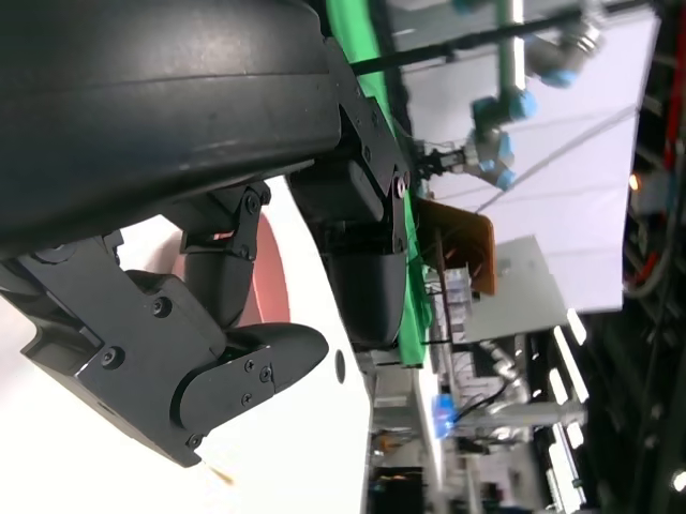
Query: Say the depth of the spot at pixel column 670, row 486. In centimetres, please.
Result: 420.6 centimetres
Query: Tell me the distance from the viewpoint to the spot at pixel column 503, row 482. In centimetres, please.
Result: 464.4 centimetres
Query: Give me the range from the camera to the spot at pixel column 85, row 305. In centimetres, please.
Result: 6.9 centimetres
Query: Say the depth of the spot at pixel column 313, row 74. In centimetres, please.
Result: 8.4 centimetres
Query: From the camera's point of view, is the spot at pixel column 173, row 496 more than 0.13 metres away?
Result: yes
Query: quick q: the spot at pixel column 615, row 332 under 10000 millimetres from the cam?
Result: yes
